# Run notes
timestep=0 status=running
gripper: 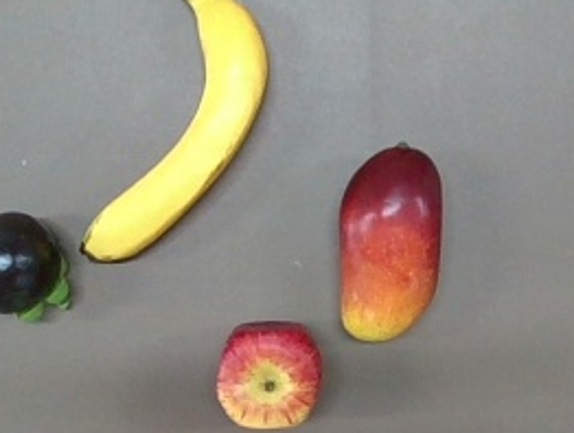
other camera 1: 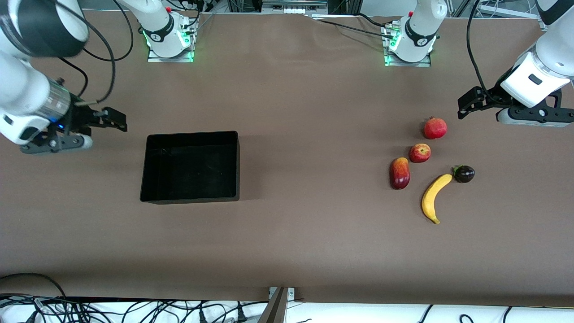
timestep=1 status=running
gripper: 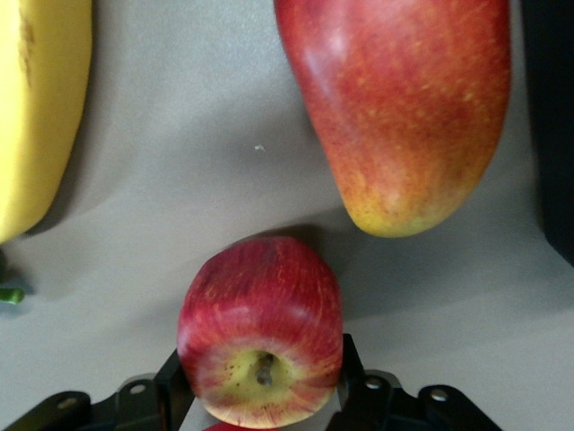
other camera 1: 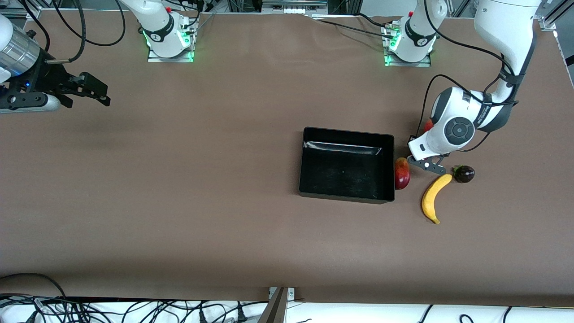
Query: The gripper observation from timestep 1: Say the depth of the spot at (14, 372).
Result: 21.4 cm
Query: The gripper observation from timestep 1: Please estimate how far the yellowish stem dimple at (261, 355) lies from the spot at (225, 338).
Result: 2.1 cm
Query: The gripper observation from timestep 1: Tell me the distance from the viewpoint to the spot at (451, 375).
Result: 19.2 cm
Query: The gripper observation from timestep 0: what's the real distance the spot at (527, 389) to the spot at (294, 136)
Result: 22.7 cm
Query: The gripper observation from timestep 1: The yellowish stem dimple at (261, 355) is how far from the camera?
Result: 13.0 cm
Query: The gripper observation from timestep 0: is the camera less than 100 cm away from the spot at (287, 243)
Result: yes
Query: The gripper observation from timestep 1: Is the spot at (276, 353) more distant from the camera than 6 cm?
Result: yes
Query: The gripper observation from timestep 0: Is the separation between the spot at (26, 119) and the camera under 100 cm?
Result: yes
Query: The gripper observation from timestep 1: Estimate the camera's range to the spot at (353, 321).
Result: 18.3 cm
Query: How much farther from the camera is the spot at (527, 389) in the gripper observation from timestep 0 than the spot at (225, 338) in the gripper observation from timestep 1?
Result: 44.0 cm
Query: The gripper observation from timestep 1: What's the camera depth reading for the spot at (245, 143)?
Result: 15.1 cm
